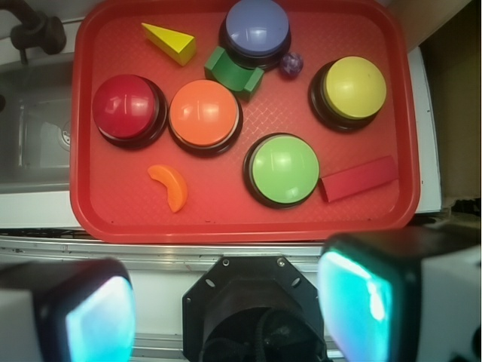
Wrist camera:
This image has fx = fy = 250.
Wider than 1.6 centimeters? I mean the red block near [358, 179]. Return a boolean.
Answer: True
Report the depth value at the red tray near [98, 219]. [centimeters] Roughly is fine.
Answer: 28 centimeters
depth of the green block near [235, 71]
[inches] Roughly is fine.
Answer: 11 inches
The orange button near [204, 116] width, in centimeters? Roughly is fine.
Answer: 7 centimeters
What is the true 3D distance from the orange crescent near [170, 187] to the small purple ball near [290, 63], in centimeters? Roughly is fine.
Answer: 19 centimeters
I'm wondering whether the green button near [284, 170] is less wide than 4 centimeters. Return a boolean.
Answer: False
